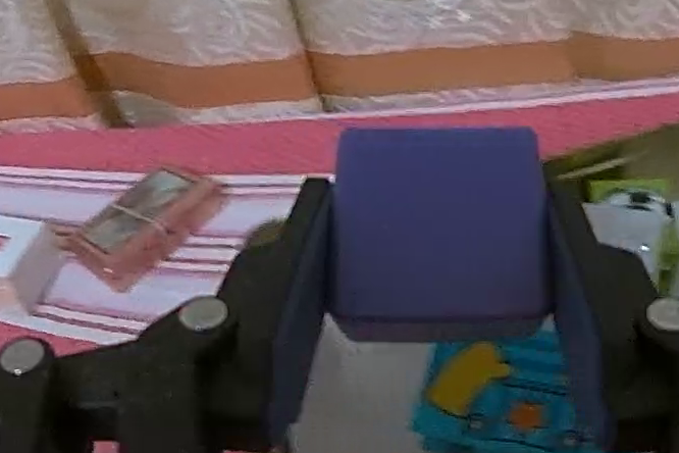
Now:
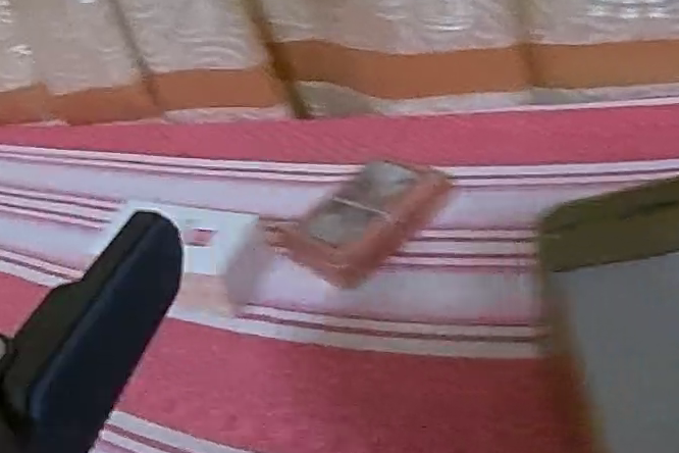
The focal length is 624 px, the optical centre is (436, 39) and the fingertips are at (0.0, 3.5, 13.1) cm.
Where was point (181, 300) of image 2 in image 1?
out of view
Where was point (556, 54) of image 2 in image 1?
[337, 64]
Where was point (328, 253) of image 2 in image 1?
[101, 258]
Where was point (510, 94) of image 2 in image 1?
[295, 103]
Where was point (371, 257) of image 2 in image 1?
[139, 262]
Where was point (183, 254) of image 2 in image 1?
out of view
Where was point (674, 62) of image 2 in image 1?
[456, 70]
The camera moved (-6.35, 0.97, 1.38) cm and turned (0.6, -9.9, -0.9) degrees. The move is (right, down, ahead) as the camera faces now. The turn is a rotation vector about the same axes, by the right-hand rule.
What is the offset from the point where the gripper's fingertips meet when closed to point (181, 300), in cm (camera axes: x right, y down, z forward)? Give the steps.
Match in image 1: out of view, so can't triangulate
Depth by eye ≈ 23.4 cm
Right of the camera ≈ -10.9 cm
Down from the camera ≈ 11.1 cm
From the fingertips = (right, down, depth) - fingertips = (-10.9, 11.1, 23.4) - (0.0, 3.5, 13.1) = (-10.9, 7.6, 10.3) cm
Would the fingertips close on that exact spot? no
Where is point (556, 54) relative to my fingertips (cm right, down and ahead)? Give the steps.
Match in image 1: (337, 64)
Lens distortion: small
With the camera's turn undone = (337, 64) rotated by (-0.6, 9.9, 0.9) degrees = (445, 70)
Shift in x = 445 - 556 = -111 px
Pixels from centre = 445 - 436 = 9 px
Depth = (focal length * move right - pixels from centre * move ahead) / shift = (624 * (-6.35) - 9 * 1.38) / (-111) = (-3962.4 - 12.42) / (-111) = -3974.82 / (-111) = 35.8 cm
Right of the camera = (x - centre x) * depth / focal length = (556 - 436) * 35.8 / 624 = 6.9 cm
Down from the camera = (y - centre y) * depth / focal length = (54 - 39) * 35.8 / 624 = 0.9 cm
From the fingertips = (right, down, depth) - fingertips = (6.9, 0.9, 35.8) - (0.0, 3.5, 13.1) = (6.9, -2.6, 22.7) cm
Would the fingertips close on that exact spot? no
